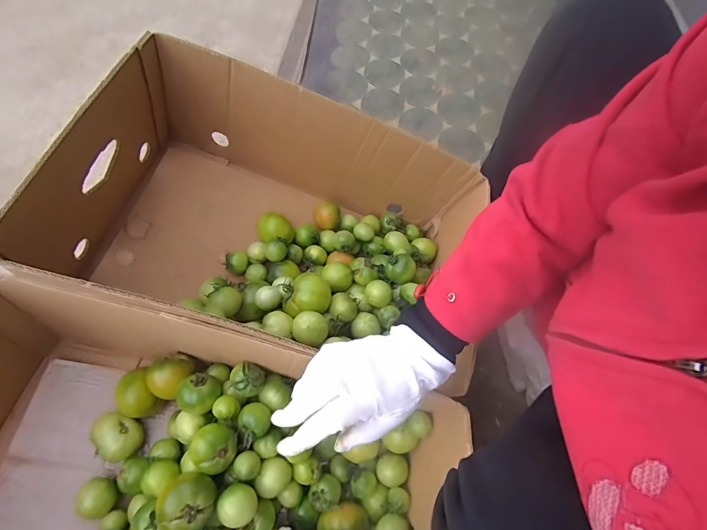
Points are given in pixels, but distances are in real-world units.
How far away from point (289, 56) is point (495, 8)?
626mm

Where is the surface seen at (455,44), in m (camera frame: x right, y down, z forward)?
(0.283, -0.610, 1.069)

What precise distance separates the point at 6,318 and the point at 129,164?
26.3cm

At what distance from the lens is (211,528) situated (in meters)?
0.439

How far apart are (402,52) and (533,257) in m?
0.893

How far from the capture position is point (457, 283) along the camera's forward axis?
1.211 ft

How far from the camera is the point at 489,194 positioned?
0.571 m

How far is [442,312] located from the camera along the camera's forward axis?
37.6cm

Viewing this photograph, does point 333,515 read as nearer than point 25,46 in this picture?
Yes

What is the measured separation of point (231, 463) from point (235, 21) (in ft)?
3.775

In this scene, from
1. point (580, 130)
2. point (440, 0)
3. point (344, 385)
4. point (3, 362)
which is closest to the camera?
point (580, 130)

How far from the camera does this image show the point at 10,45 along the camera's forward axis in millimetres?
982

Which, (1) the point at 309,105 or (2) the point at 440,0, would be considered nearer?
(1) the point at 309,105

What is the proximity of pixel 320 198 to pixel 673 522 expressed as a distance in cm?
63.5

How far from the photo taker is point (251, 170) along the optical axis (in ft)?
2.283

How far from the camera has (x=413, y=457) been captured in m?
0.521

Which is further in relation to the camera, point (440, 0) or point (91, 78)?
point (440, 0)

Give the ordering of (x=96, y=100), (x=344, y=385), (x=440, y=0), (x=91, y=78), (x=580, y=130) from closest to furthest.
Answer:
(x=580, y=130)
(x=344, y=385)
(x=96, y=100)
(x=91, y=78)
(x=440, y=0)

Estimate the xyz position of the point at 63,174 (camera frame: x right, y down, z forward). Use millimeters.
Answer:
(-377, -118, 503)

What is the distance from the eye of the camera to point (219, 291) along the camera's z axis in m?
0.527

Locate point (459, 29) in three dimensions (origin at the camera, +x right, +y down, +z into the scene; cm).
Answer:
(29.5, -65.6, 107.9)

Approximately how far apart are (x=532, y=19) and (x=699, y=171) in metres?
1.131

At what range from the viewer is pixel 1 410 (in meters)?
0.468
